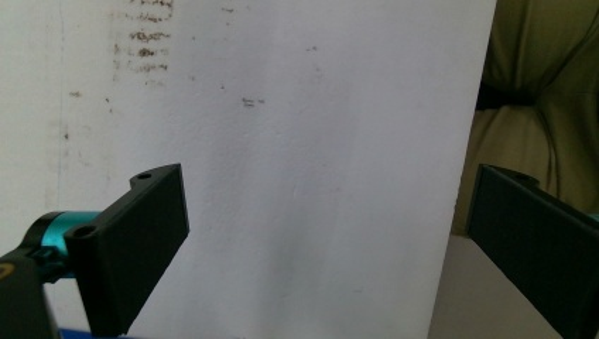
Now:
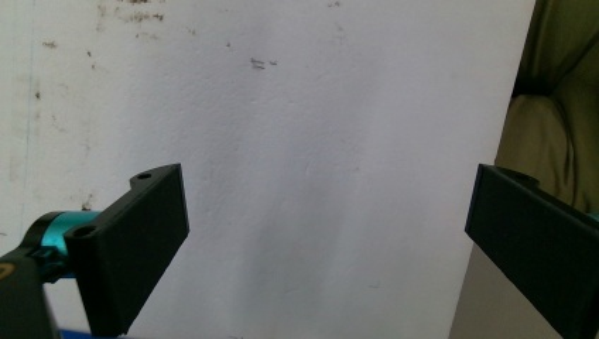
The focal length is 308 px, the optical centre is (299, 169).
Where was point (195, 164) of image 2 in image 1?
[198, 189]
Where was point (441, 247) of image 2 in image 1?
[416, 256]
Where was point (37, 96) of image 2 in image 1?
[66, 137]
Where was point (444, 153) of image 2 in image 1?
[415, 173]
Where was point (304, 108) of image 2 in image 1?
[289, 138]
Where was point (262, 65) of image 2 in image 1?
[251, 103]
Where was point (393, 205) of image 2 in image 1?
[371, 220]
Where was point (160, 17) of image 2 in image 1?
[164, 67]
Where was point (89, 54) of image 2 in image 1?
[107, 100]
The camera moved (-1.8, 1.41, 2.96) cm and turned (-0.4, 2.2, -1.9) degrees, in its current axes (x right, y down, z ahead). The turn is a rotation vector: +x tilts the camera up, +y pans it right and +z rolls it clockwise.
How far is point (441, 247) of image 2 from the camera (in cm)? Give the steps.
In image 1: (416, 256)
Lens distortion: small
Without the rotation = (416, 256) rotated by (0.4, -2.2, 1.9) degrees = (400, 256)
Disparity in x = 400 - 441 = -41 px
Pixels from centre = 400 - 299 = 101 px
Depth = (focal length * move right - pixels from centre * move ahead) / disparity = (308 * (-1.8) - 101 * 2.96) / (-41) = (-554.4 - 298.96) / (-41) = -853.36 / (-41) = 20.8 cm
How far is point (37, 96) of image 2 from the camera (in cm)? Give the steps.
In image 1: (66, 137)
Lens distortion: small
Without the rotation = (66, 137) rotated by (0.4, -2.2, 1.9) degrees = (48, 126)
Disparity in y = 126 - 96 = 30 px
Pixels from centre = 126 - 169 = -43 px
Depth = (focal length * move down - pixels from centre * move ahead) / disparity = (308 * 1.41 - (-43) * 2.96) / 30 = (434.28 - (-127.28)) / 30 = 561.56 / 30 = 18.7 cm
